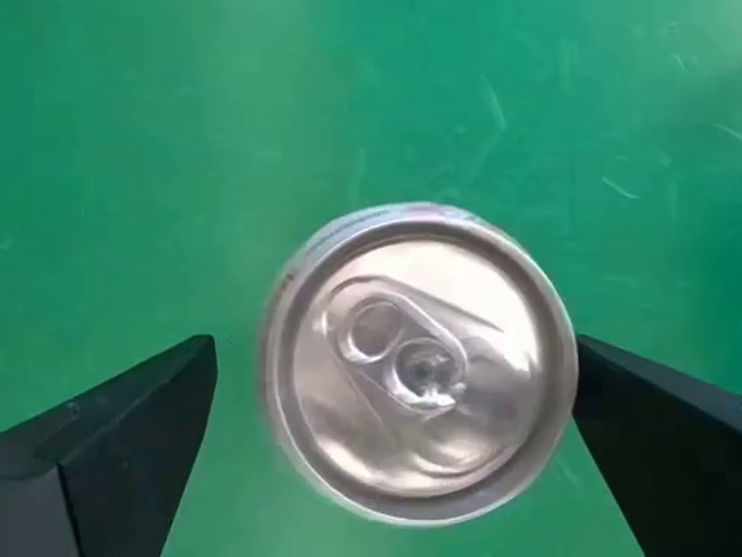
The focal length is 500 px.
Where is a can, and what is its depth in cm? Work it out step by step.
Pixel: (419, 370)
Endpoints: (260, 364), (575, 364)
Size in pixels = 575 - 260 = 315 px
Physical size ≈ 6.2 cm
Depth = focal length * physical size / size in pixels = 500 * 6.2 / 315 = 9.8 cm
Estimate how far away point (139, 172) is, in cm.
21.0
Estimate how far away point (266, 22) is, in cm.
21.3
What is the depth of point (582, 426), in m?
0.101
